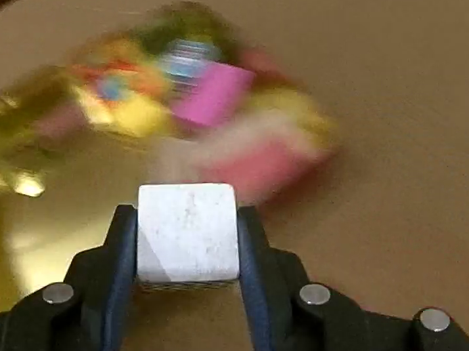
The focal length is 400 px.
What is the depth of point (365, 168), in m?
0.240
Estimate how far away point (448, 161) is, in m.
0.232
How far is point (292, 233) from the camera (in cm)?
22.8
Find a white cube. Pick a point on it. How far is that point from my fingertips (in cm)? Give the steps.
Where the fingertips would meet: at (192, 227), depth ≈ 12.9 cm
White cube: at (185, 233), depth ≈ 11.2 cm
Ahead = object depth - fingertip depth = 11.2 - 12.9 = -1.7 cm
Right of the fingertips ≈ -0.2 cm
Down from the fingertips ≈ -0.3 cm
Total distance = √(ahead² + right² + down²) = √((-1.7)² + (-0.2)² + (-0.3)²) = 1.7 cm
